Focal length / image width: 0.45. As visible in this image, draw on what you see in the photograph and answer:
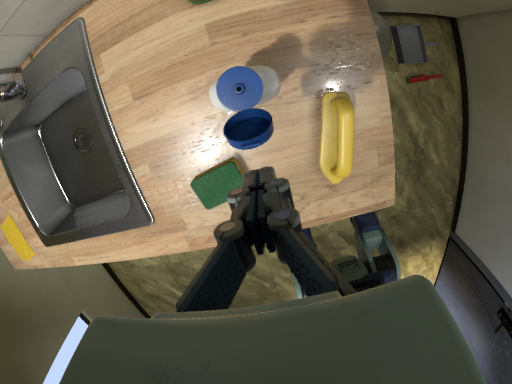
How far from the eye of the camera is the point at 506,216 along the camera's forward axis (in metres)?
0.877

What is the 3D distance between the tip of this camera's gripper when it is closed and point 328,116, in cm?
24.4

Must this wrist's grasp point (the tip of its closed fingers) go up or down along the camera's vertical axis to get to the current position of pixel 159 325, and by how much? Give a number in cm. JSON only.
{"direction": "down", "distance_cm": 3.2}

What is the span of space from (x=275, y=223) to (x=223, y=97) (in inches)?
5.08

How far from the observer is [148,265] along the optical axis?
179.5cm

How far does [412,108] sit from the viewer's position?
117.9 cm

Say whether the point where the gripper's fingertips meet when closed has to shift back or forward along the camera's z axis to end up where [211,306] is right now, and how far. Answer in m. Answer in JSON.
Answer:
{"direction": "back", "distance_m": 0.086}

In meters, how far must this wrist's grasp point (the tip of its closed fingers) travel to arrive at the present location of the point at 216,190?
0.257

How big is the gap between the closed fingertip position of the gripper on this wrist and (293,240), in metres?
0.081

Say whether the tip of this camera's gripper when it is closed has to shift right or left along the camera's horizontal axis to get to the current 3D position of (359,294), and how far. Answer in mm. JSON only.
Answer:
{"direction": "right", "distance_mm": 17}

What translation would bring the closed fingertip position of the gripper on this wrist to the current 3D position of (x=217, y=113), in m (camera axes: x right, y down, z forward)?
(-0.072, -0.137, 0.216)

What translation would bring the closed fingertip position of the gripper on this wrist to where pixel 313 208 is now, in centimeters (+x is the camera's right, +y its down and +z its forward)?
(11.3, 3.4, 29.4)

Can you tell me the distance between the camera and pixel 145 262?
178.1cm

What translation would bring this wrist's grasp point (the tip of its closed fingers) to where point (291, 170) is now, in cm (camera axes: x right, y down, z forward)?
(6.2, -4.0, 26.0)

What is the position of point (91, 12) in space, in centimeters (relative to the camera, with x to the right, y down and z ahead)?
(-33.4, -36.4, 28.3)

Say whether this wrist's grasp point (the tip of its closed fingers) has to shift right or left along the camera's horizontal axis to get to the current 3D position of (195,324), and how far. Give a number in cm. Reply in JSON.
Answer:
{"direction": "left", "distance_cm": 1.8}

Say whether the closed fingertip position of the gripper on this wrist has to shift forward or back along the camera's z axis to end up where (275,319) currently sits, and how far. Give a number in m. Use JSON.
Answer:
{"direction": "back", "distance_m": 0.128}

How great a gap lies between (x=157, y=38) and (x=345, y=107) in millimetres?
340

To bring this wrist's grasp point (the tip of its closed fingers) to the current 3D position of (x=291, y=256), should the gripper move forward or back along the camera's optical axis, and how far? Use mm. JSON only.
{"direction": "back", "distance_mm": 76}

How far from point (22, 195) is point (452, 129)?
2.341 m
